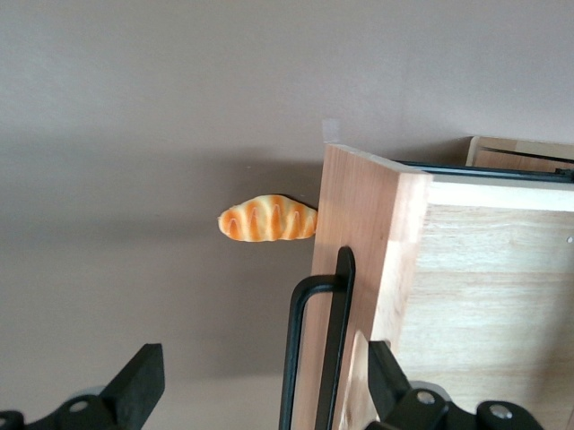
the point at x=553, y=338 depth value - 33.6 cm.
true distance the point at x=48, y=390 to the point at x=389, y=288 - 56.9 cm.
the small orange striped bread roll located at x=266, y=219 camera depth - 44.3 cm.
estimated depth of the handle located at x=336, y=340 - 22.0 cm.
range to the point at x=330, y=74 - 44.0 cm.
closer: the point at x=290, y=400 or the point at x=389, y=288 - The point at x=389, y=288.
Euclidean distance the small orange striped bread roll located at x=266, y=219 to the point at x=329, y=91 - 18.3 cm.
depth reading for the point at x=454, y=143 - 48.8 cm.
